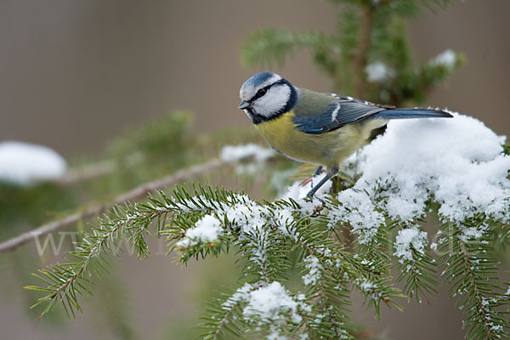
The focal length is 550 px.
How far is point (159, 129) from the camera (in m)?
0.338
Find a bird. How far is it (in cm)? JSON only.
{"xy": [315, 121], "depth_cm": 28.6}
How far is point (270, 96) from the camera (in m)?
0.294
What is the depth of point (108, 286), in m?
0.299
